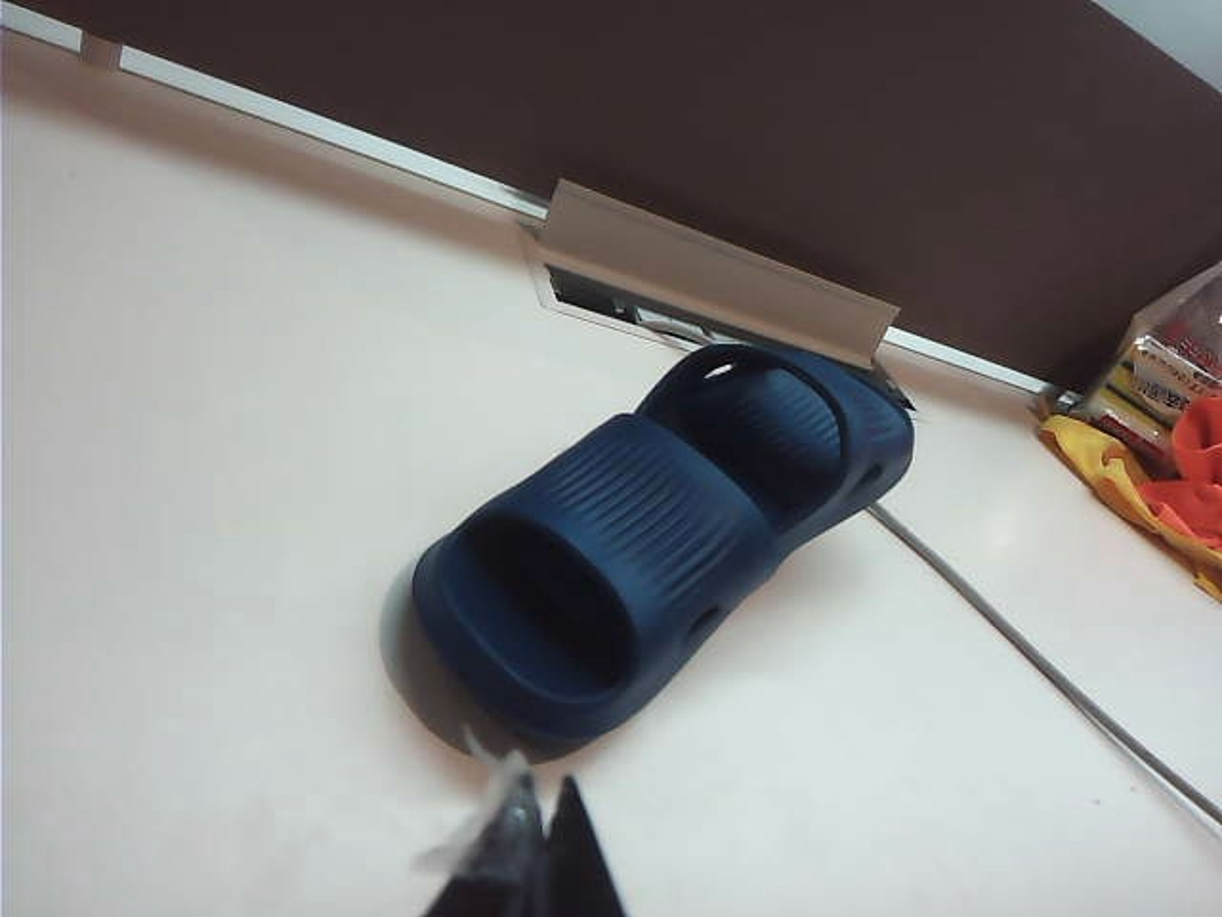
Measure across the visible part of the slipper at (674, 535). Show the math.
True size: about 10.2 cm
Endpoints: (593, 432), (731, 608)
Size in the image = sqrt((731 - 593)^2 + (608 - 432)^2) = 224 px
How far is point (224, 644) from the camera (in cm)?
30.8
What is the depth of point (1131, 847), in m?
0.458
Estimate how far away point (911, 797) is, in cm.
41.0
